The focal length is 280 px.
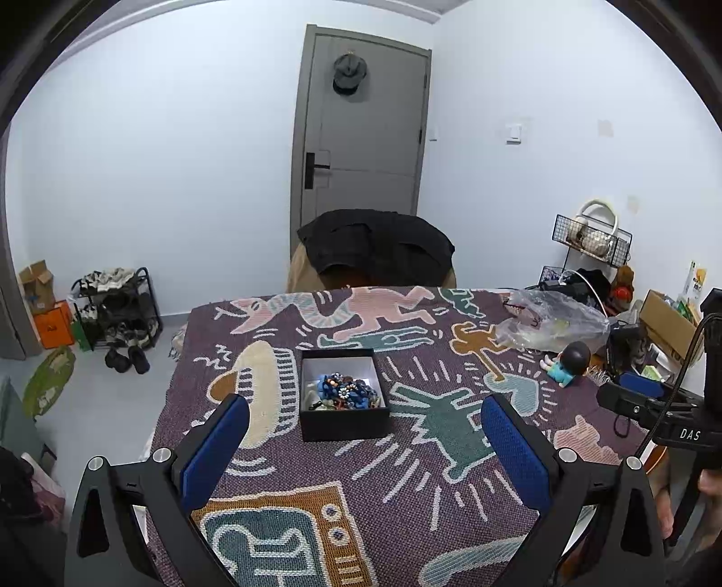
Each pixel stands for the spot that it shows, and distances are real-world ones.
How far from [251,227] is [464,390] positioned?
162.4cm

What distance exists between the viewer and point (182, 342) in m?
0.488

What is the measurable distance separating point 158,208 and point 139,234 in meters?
0.221

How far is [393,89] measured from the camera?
139.8cm

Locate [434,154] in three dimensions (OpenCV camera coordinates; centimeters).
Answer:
(47.1, -105.2, 157.4)

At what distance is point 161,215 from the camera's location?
1.330 meters

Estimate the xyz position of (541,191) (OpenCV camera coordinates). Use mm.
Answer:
(749, -513, 909)

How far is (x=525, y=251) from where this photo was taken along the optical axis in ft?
3.480

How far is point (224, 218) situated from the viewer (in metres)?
1.516

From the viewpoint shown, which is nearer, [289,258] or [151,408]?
[151,408]

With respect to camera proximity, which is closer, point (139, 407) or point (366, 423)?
point (366, 423)

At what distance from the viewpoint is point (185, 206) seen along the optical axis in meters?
1.372

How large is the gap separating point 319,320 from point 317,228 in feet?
1.184

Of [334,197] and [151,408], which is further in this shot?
[334,197]

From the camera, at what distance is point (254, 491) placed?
0.242 metres

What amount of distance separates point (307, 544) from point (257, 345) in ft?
1.151

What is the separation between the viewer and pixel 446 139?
143.4 cm

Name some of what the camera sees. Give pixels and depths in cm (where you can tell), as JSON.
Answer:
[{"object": "cap", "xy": [349, 77], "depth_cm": 120.1}, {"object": "patterned cloth", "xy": [406, 497], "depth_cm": 25.7}, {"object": "grey door", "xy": [366, 131], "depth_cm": 151.6}, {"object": "shoe rack", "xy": [118, 312]}]
